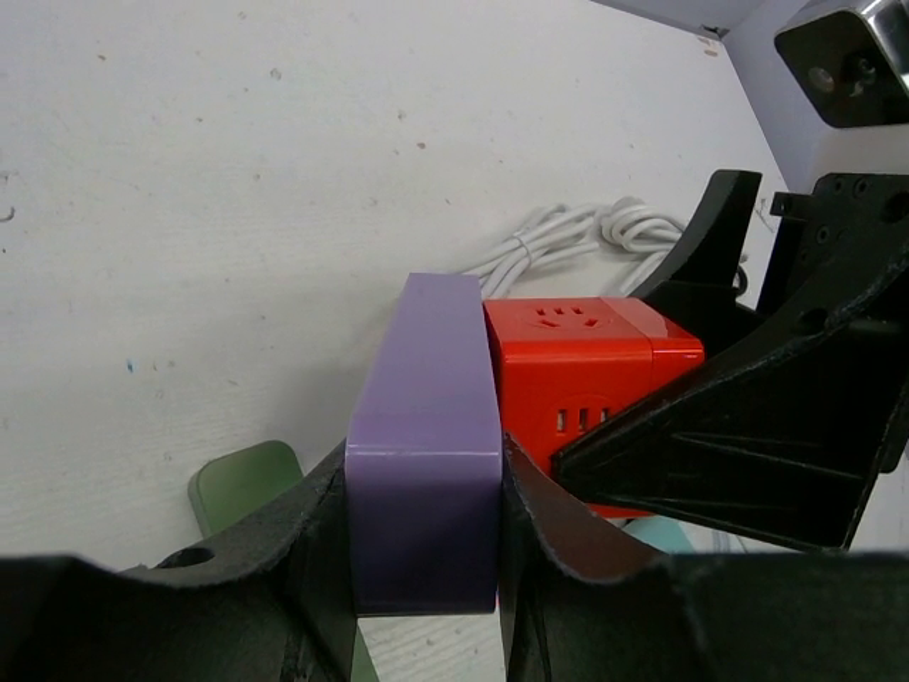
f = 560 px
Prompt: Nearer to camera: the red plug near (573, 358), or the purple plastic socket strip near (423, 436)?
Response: the purple plastic socket strip

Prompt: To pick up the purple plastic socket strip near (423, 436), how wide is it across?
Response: about 3.0 cm

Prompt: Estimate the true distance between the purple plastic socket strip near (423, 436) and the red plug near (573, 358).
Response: about 5.8 cm

